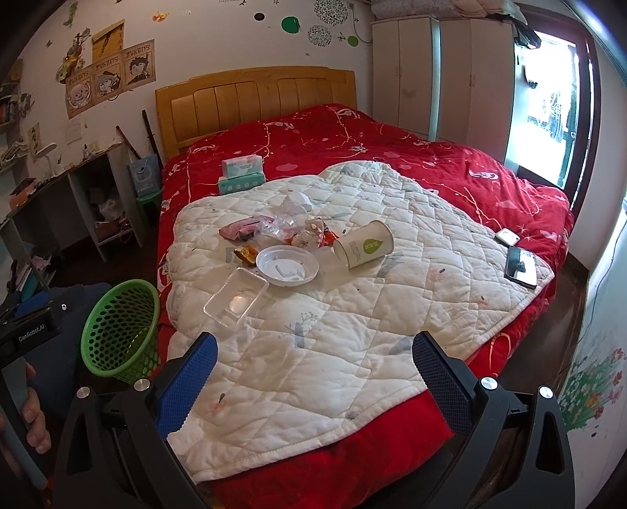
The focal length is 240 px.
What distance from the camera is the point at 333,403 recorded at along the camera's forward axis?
0.682 ft

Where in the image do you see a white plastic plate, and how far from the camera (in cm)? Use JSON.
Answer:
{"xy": [287, 265], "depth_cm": 37.4}

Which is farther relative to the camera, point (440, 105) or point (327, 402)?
point (440, 105)

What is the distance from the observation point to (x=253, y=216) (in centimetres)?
55.5

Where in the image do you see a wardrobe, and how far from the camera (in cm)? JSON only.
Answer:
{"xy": [431, 74], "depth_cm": 137.7}

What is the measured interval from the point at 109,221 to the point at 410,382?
6.284 ft

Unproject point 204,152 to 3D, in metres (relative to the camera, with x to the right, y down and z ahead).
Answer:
(-0.676, -0.711, 1.273)

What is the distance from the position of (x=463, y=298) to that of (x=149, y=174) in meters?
1.978

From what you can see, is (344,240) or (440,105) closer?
(344,240)

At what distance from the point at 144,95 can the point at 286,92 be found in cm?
118.1

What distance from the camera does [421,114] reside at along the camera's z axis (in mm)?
1704

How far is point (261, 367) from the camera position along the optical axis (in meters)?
0.255

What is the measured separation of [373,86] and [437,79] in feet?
2.455

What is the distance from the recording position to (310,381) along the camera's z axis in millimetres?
226

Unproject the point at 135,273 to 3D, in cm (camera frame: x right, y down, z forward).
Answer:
(-112.0, 4.7, 122.5)

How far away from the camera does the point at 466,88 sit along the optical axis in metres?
1.189

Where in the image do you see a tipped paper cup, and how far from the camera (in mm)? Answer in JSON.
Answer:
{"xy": [365, 245], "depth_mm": 374}

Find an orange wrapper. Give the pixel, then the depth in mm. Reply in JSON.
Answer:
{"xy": [245, 255], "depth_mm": 366}

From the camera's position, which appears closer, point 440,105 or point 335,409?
point 335,409

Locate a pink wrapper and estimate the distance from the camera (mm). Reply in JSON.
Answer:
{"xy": [239, 229], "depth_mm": 447}

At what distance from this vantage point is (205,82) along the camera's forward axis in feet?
4.246

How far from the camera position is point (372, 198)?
2.100ft

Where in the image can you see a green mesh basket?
(122, 325)
